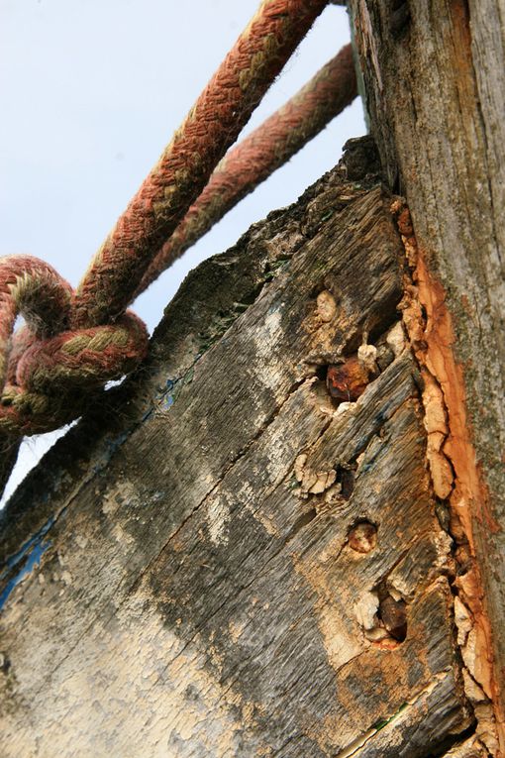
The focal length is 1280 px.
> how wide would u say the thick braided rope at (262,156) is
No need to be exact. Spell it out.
Two centimetres.
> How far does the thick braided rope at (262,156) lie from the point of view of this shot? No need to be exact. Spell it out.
Fifty-nine centimetres.
